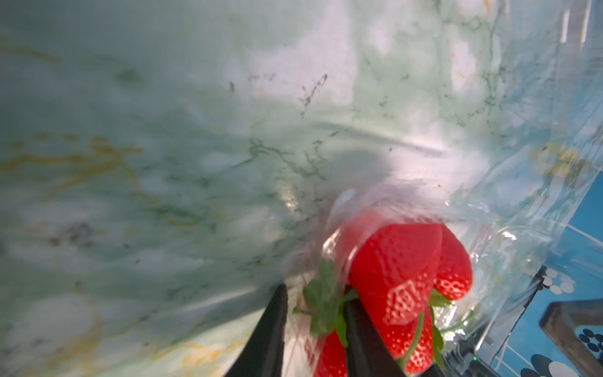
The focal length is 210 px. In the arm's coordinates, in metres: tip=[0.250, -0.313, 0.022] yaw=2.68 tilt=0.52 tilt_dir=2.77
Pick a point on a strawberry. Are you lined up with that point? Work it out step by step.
Strawberry: pixel (455, 272)
Where the gripper would land: (311, 296)
Gap right in the picture ≈ 0.070 m
Gap up in the picture ≈ 0.000 m
Picture right, in the arm's axes = (cos(yaw), sin(yaw)) = (cos(2.68), sin(2.68)) = (-0.895, 0.445)
Picture up, in the arm's axes = (-sin(yaw), cos(yaw)) = (-0.445, -0.895)
Move = gap right * picture right + gap up * picture up = 0.070 * (-0.895, 0.445) + 0.000 * (-0.445, -0.895) = (-0.063, 0.031) m
New position = tip + move = (0.250, -0.313) + (-0.063, 0.031) = (0.187, -0.282) m
Length of the move = sqrt((-0.063)^2 + 0.031^2) = 0.070 m
Lined up (within 0.02 m)? 0.070 >= 0.02, so no
